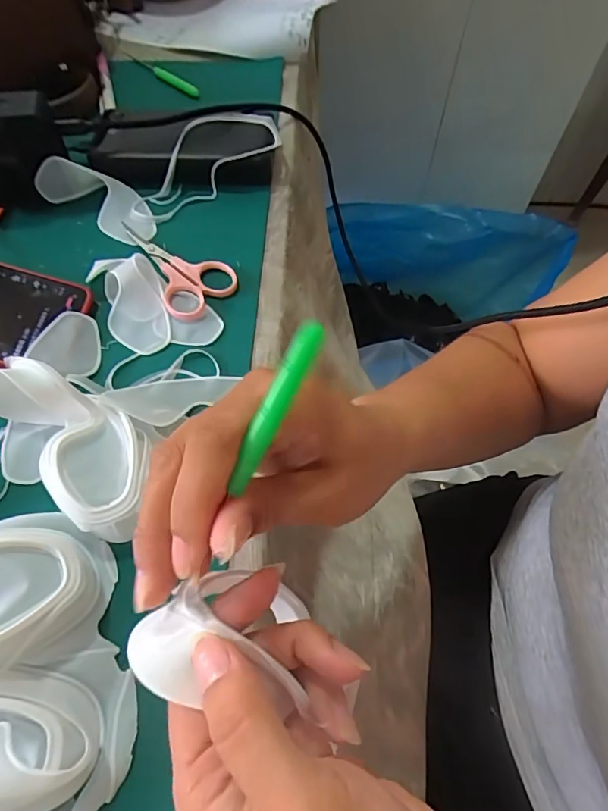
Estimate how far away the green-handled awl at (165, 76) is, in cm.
48.4
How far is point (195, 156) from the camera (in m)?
0.386
